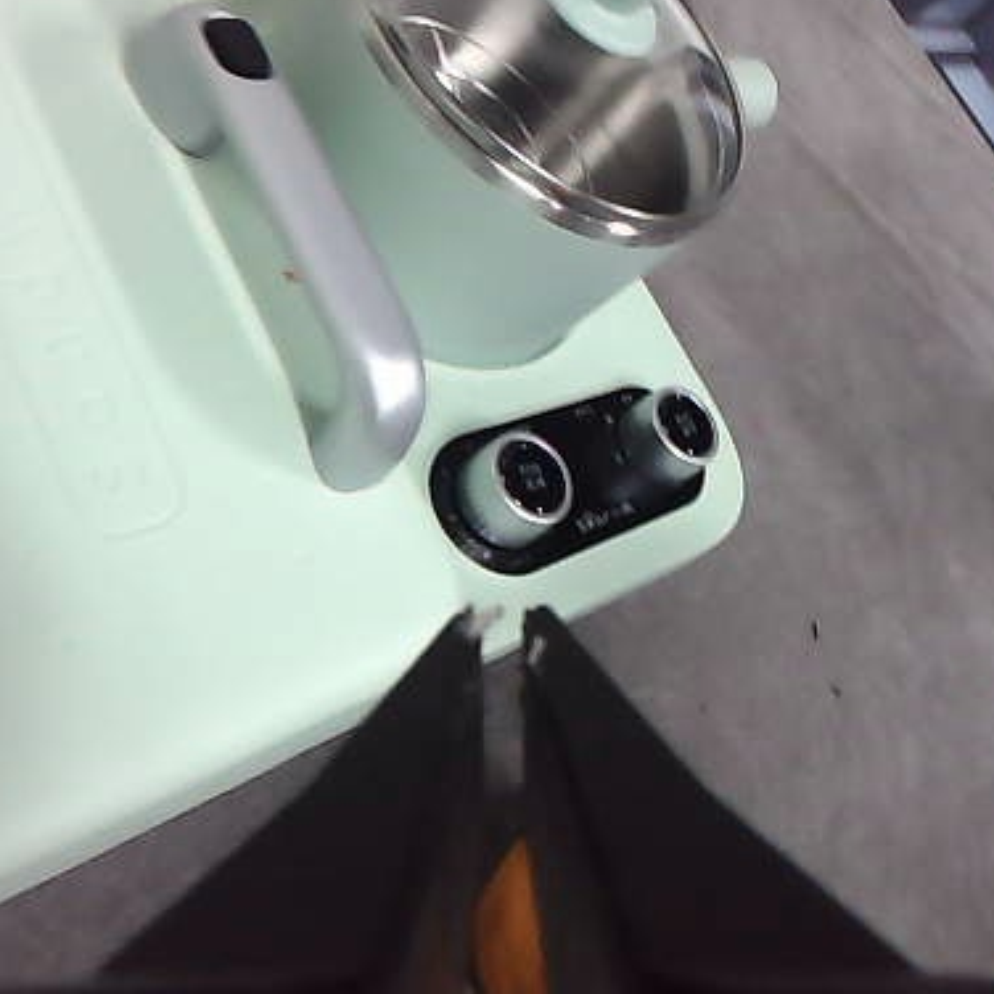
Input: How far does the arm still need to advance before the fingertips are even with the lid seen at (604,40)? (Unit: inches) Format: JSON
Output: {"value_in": 10.7}
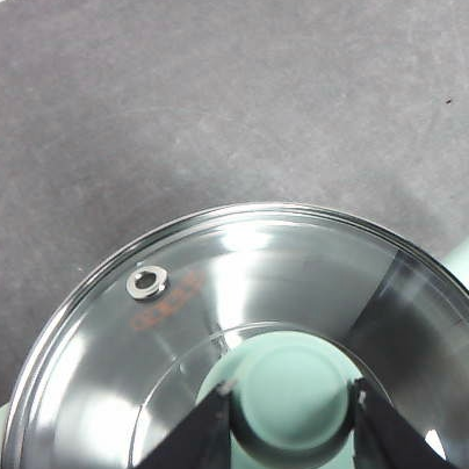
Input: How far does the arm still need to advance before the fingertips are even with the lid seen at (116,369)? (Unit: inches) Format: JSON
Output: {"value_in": 2.0}
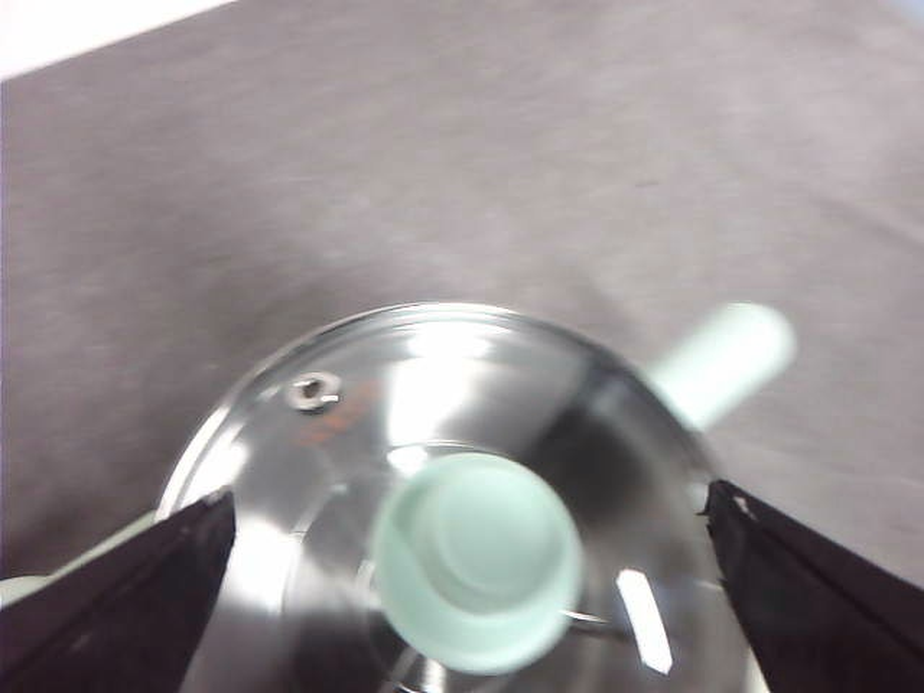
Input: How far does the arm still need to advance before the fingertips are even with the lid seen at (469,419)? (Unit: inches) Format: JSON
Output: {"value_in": 3.4}
